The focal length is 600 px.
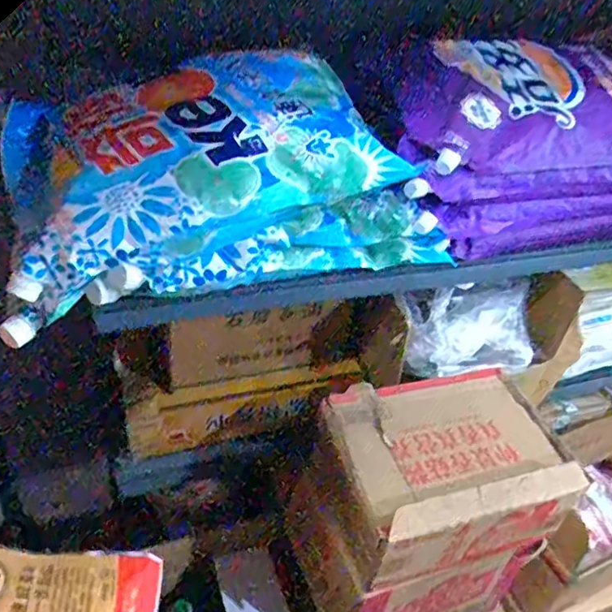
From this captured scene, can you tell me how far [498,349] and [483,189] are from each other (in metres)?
0.306

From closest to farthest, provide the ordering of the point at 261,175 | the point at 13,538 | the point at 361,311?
1. the point at 261,175
2. the point at 361,311
3. the point at 13,538

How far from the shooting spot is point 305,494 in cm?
91.9

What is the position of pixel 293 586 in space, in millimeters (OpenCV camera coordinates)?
(-21, 465, 986)

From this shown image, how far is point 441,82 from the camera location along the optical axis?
2.544ft

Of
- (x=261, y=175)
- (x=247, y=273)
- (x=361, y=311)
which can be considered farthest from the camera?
(x=361, y=311)

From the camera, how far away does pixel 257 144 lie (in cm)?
72.5

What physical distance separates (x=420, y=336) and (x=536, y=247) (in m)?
0.251

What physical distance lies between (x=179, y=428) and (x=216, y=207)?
0.473 metres

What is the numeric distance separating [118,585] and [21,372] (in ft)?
2.462

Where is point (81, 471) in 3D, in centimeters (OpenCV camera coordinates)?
(-39.0, 28.8, 103.5)

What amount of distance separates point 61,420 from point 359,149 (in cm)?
68.8

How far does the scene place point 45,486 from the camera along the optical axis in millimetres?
1030

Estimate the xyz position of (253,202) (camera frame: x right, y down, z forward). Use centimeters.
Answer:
(-6.4, -12.6, 72.5)

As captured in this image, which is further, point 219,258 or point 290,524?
point 290,524

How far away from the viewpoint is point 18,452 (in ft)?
3.349

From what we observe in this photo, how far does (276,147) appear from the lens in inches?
28.61

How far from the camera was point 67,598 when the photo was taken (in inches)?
13.30

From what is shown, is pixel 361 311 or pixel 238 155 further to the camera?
pixel 361 311

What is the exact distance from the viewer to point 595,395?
133.9cm

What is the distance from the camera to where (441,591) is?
38.70 inches

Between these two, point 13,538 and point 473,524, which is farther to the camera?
point 13,538

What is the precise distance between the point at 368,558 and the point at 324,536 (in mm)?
96
